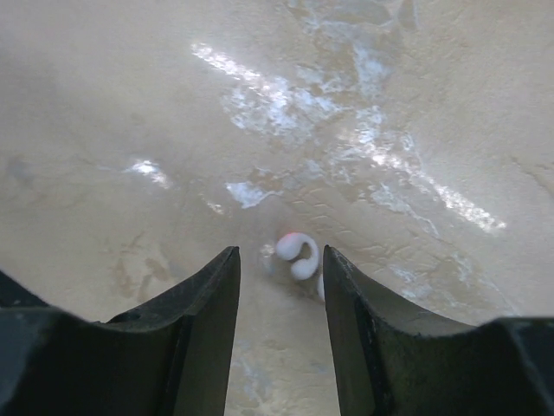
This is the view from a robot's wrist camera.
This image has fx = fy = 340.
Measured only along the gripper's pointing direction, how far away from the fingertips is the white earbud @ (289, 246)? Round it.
3 cm in the pointing direction.

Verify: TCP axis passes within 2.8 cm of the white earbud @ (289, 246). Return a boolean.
false

